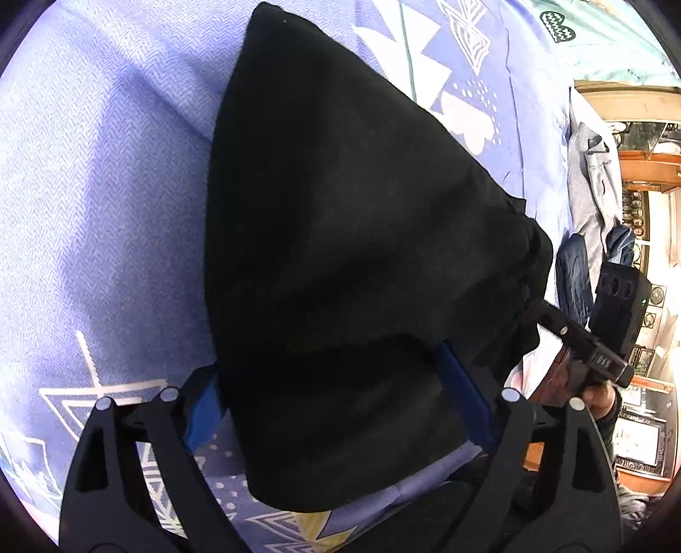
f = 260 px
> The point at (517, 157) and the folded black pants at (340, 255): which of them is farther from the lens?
the point at (517, 157)
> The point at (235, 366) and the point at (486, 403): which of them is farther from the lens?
the point at (235, 366)
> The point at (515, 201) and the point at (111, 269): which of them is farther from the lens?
the point at (515, 201)
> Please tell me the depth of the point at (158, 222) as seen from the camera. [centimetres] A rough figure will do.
9 cm
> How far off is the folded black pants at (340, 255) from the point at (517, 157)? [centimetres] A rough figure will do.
29 cm
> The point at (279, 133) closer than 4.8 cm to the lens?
no
